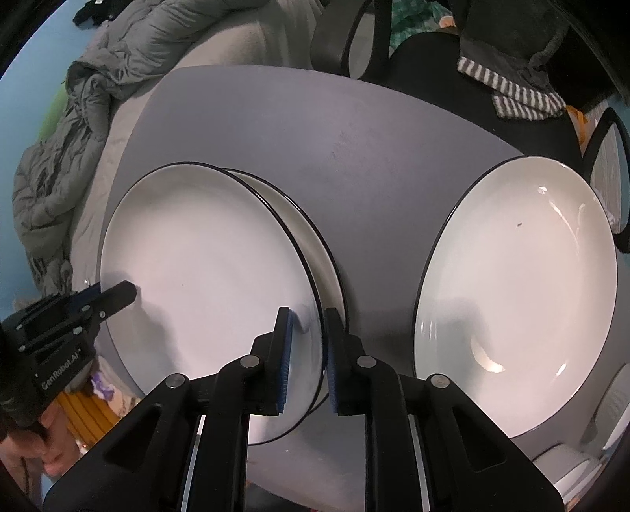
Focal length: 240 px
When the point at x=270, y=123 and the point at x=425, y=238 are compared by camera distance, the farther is the point at x=270, y=123.
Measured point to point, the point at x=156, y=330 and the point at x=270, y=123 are 0.167 m apart.
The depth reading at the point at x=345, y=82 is 0.130 m.
